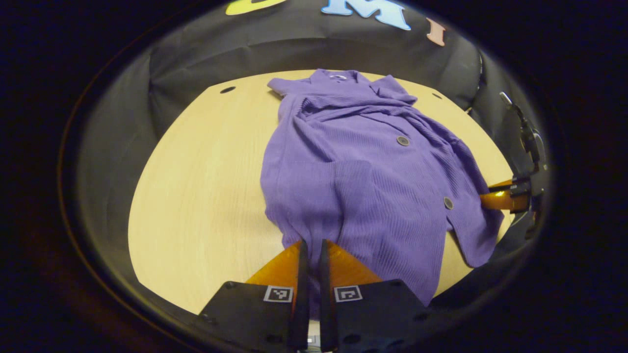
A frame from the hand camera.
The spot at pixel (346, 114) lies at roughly 268 mm from the camera.
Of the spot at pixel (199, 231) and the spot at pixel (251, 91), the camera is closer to the spot at pixel (199, 231).
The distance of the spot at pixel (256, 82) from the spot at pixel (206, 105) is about 209 mm.
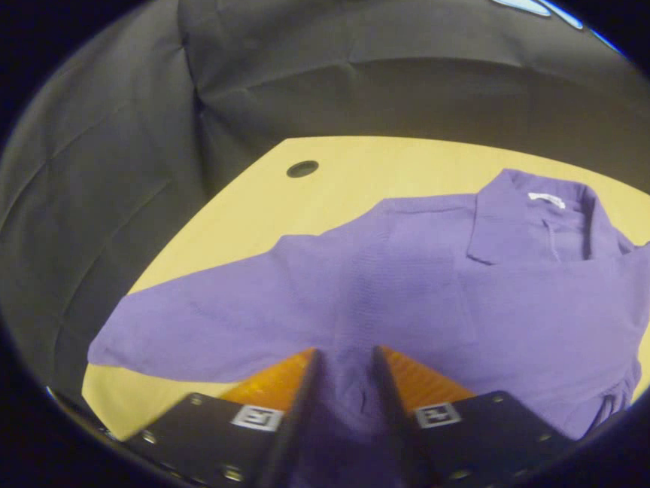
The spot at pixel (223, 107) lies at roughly 507 mm from the camera.
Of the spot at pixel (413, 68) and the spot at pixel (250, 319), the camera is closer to the spot at pixel (250, 319).
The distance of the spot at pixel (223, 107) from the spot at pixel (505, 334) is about 739 mm.
